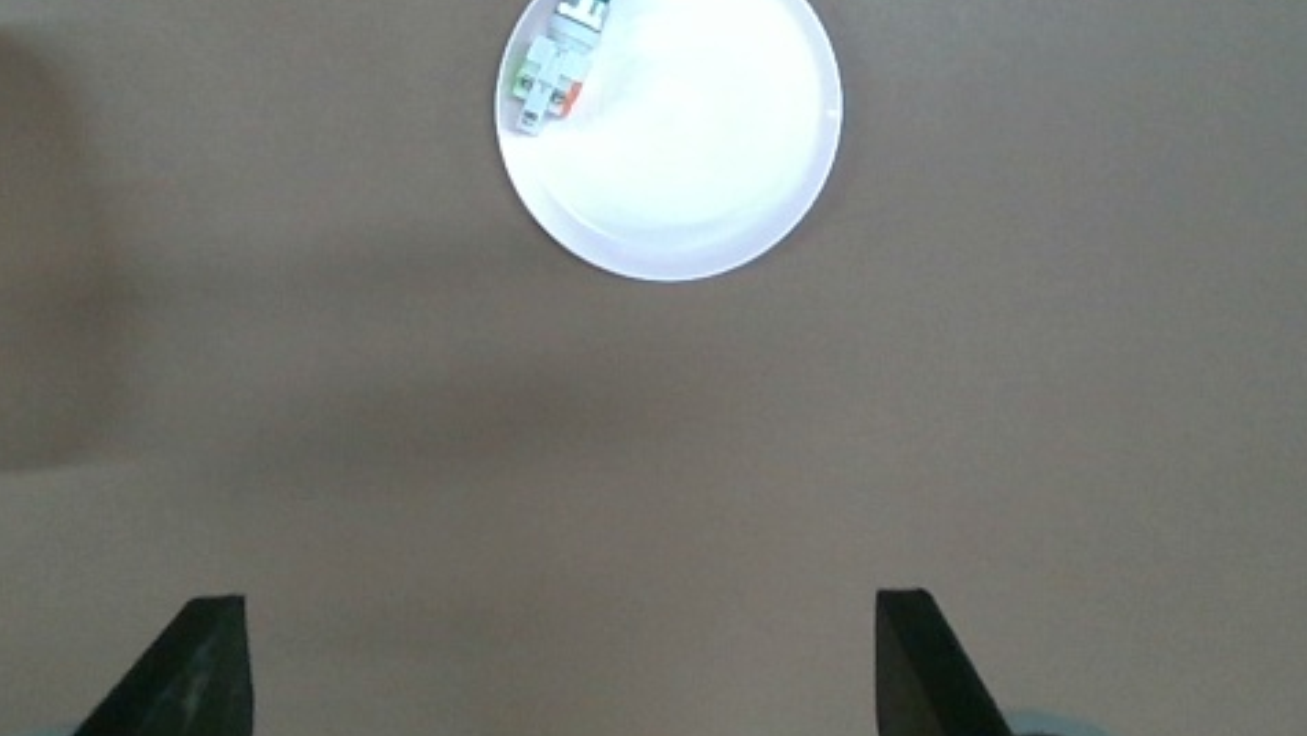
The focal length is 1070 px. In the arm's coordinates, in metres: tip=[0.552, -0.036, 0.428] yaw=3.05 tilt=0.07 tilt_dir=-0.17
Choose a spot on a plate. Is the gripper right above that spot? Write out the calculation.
Plate: pixel (696, 146)
Going straight down, the gripper lands at: (656, 249)
Offset right in the image ≈ 0.022 m
Offset up in the image ≈ 0.055 m
Image right, in the arm's axes = (cos(yaw), sin(yaw)) = (cos(3.05), sin(3.05)) = (-0.996, 0.091)
Image up, in the arm's axes = (-sin(yaw), cos(yaw)) = (-0.091, -0.996)
Move = offset right × image right + offset up × image up = 0.022 × (-0.996, 0.091) + 0.055 × (-0.091, -0.996) = (-0.027, -0.053) m
New position = tip + move = (0.552, -0.036) + (-0.027, -0.053) = (0.525, -0.089) m
Length of the move = √((-0.027)² + (-0.053)²) = 0.059 m
Lined up (within 0.02 m)? 0.059 ≥ 0.02, so no
